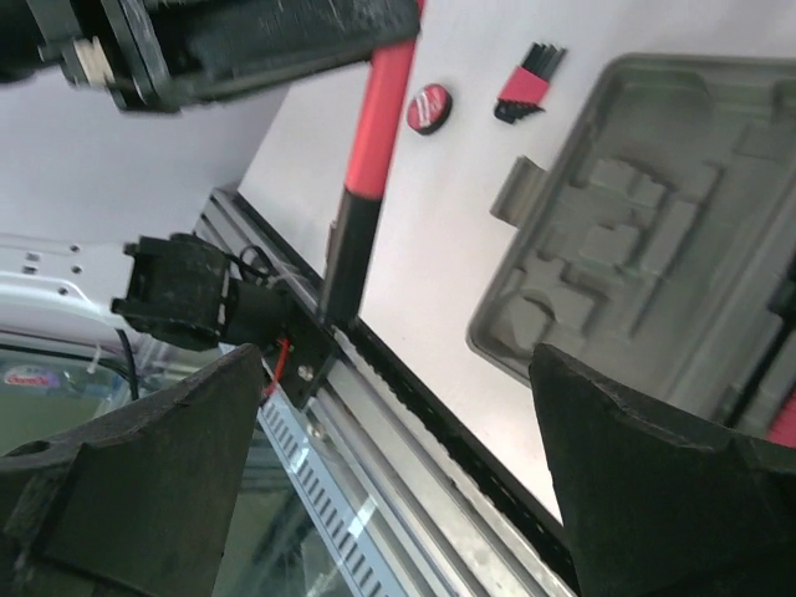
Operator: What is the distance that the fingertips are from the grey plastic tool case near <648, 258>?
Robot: 17.7 cm
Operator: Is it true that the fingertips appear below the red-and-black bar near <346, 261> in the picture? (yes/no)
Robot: Yes
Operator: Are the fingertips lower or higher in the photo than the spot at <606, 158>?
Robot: Lower
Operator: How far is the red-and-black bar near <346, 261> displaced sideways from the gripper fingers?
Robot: 1.9 cm to the left
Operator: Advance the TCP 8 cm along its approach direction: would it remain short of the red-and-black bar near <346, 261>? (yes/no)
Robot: No
